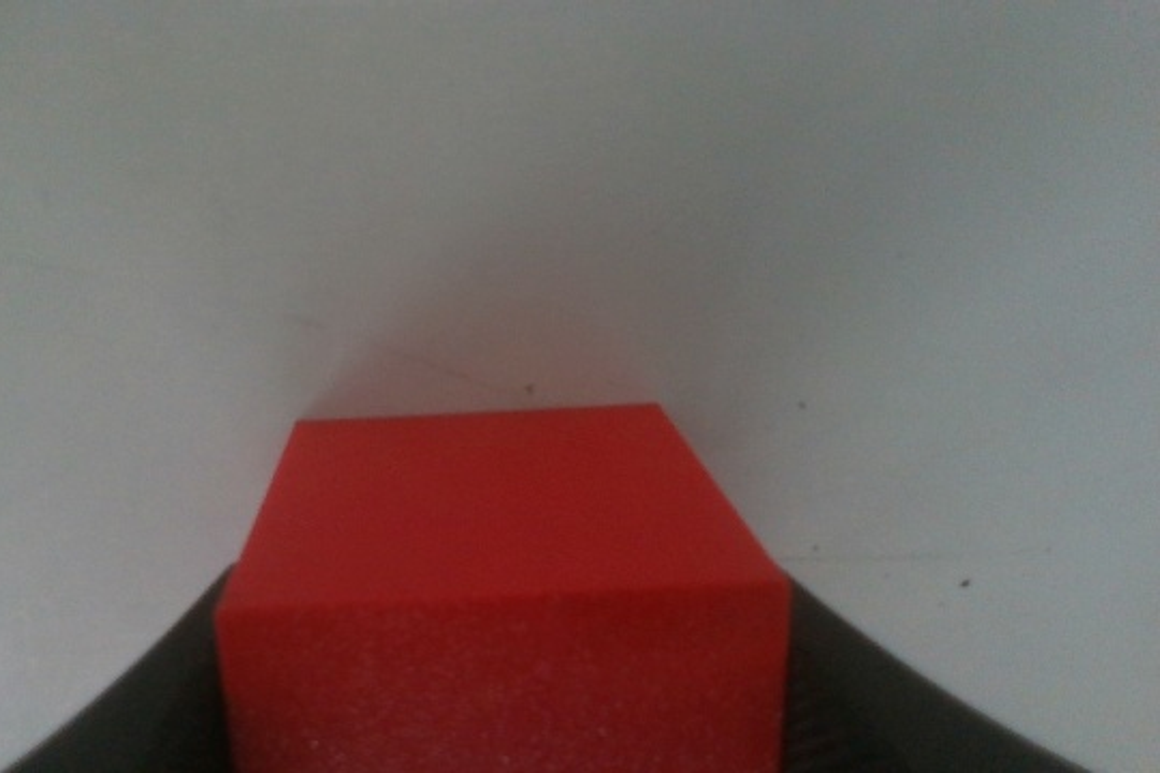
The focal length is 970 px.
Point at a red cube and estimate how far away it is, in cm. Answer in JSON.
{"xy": [503, 610], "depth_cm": 8.2}
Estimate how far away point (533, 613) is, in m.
0.083
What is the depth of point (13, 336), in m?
0.115
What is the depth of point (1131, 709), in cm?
14.7
